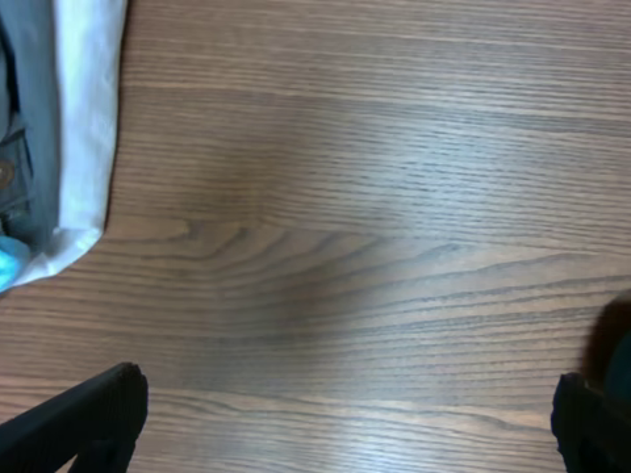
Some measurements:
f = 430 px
Query: Range to the spot at pixel [150, 323]? Answer in a sentence.
Result: The range from the camera to the spot at pixel [150, 323] is 31.2 centimeters.
Query: Say the depth of the spot at pixel [257, 146]. Answer in a sentence.
Result: The distance between the camera and the spot at pixel [257, 146] comes out to 29.1 centimeters.
Query: What is the true 3D distance from the spot at pixel [257, 146] to the spot at pixel [433, 381]? Answer in a sentence.
Result: The estimated distance from the spot at pixel [433, 381] to the spot at pixel [257, 146] is 20.7 centimeters.
Query: The spot at pixel [450, 430] closer than 60 centimeters to the lens? (Y/N)
Result: Y
Query: distance between the spot at pixel [402, 91] and the spot at pixel [70, 36]? Answer in a sentence.
Result: A string stretched from the spot at pixel [402, 91] to the spot at pixel [70, 36] would measure 19.4 centimeters.
Query: How long would a straight line from the spot at pixel [44, 298] to the spot at pixel [450, 430] be? Answer in a sentence.
Result: The distance from the spot at pixel [44, 298] to the spot at pixel [450, 430] is 30.6 centimeters.
Query: What's the camera depth reading for the spot at pixel [70, 36]? Answer in a sentence.
Result: The distance between the camera and the spot at pixel [70, 36] comes out to 24.0 centimeters.
